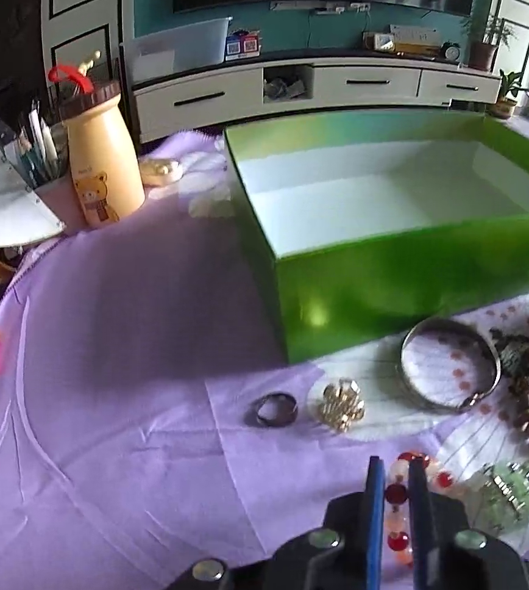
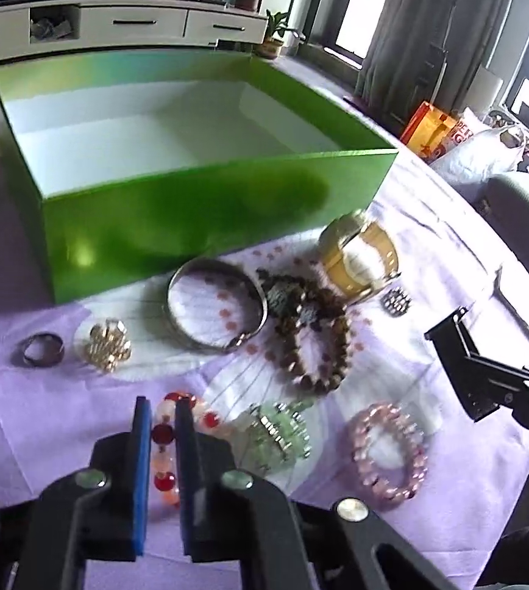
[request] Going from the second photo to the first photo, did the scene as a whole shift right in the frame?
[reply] Yes.
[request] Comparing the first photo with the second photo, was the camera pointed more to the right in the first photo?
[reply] No.
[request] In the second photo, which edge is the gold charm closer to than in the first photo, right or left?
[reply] Left.
